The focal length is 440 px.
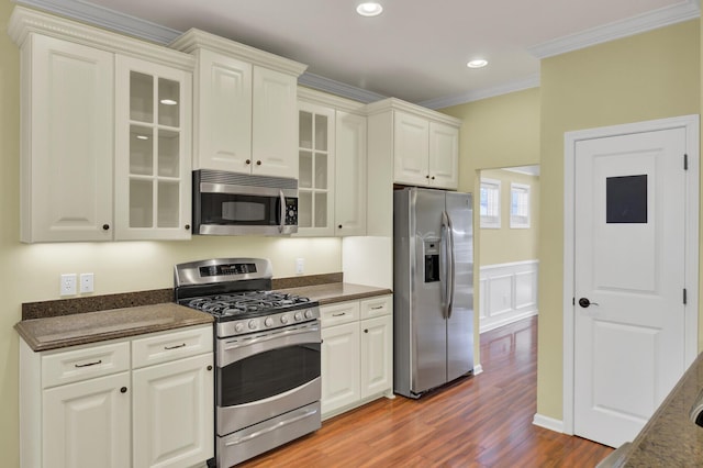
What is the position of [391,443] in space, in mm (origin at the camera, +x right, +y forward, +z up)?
(271, 2984, -1412)

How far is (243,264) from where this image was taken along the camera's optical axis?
3393 mm

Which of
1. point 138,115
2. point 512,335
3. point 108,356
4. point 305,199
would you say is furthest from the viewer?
point 512,335

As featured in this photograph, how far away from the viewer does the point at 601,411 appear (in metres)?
2.99

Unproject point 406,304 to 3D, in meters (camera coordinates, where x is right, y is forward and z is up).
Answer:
(0.47, 3.72, -0.60)

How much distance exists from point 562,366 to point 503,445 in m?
0.71

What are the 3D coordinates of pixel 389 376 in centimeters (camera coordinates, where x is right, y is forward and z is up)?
(32, 374, -120)

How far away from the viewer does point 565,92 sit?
3139mm

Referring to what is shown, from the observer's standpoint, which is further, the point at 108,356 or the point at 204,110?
the point at 204,110

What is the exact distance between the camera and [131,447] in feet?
7.51

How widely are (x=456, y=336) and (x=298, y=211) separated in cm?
190

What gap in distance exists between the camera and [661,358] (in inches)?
108

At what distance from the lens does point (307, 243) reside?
3857 mm

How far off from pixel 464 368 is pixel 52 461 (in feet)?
10.7

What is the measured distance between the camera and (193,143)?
9.12 feet

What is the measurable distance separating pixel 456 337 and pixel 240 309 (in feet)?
7.16

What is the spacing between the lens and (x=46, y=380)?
204cm

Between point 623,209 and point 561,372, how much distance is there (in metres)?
1.22

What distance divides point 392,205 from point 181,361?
2.05 metres

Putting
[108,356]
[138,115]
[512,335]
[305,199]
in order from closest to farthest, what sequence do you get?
[108,356] → [138,115] → [305,199] → [512,335]

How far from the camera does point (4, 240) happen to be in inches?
95.3

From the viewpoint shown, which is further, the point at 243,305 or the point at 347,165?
the point at 347,165

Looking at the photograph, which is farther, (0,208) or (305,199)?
(305,199)
